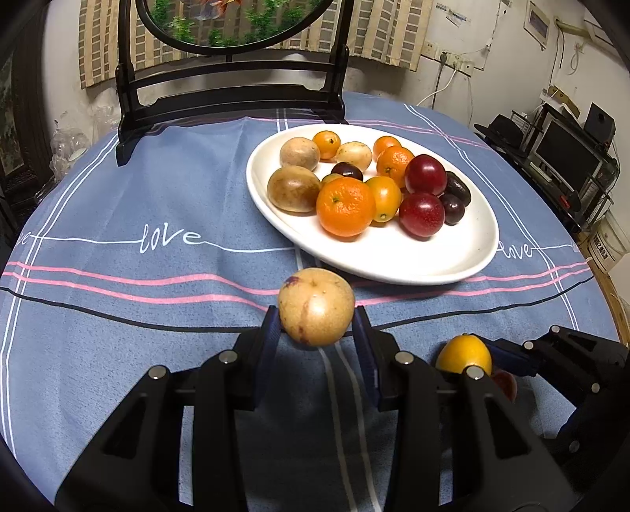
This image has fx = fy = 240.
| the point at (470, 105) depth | 92.7 centimeters. |
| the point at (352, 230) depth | 17.4 centimeters. |
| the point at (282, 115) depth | 37.7 centimeters. |
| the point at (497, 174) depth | 33.2 centimeters. |
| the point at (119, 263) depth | 15.0 centimeters. |
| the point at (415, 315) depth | 15.9 centimeters. |
